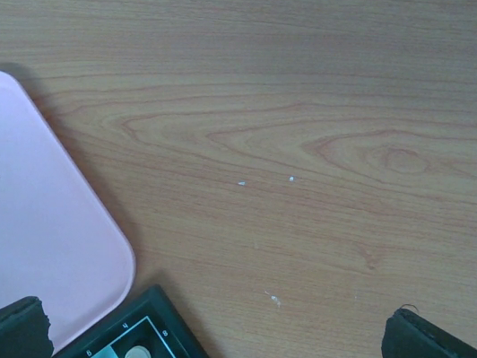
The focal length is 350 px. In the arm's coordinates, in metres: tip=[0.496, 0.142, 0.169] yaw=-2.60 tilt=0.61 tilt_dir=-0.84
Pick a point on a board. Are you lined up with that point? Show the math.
Board: pixel (149, 323)
Where the gripper would land, going straight down: (248, 279)
Gap right in the picture ≈ -0.065 m
Gap up in the picture ≈ -0.029 m
Picture right, in the arm's axes = (cos(yaw), sin(yaw)) = (cos(-2.60), sin(-2.60)) = (-0.857, -0.516)
Picture up, in the arm's axes = (-sin(yaw), cos(yaw)) = (0.516, -0.857)
Move = gap right × picture right + gap up × picture up = -0.065 × (-0.857, -0.516) + (-0.029) × (0.516, -0.857) = (0.041, 0.058) m
New position = tip + move = (0.496, 0.142) + (0.041, 0.058) = (0.537, 0.200) m
Length of the move = √(0.041² + 0.058²) = 0.071 m
Lined up (within 0.02 m)? 0.071 ≥ 0.02, so no
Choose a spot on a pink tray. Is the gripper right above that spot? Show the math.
Pink tray: pixel (20, 227)
Where the gripper would land, going straight down: (248, 279)
Gap right in the picture ≈ -0.176 m
Gap up in the picture ≈ 0.036 m
Picture right, in the arm's axes = (cos(yaw), sin(yaw)) = (cos(-2.60), sin(-2.60)) = (-0.857, -0.516)
Picture up, in the arm's axes = (-sin(yaw), cos(yaw)) = (0.516, -0.857)
Move = gap right × picture right + gap up × picture up = -0.176 × (-0.857, -0.516) + 0.036 × (0.516, -0.857) = (0.169, 0.060) m
New position = tip + move = (0.496, 0.142) + (0.169, 0.060) = (0.665, 0.202) m
Length of the move = √(0.169² + 0.060²) = 0.179 m
Lined up (within 0.02 m)? 0.179 ≥ 0.02, so no
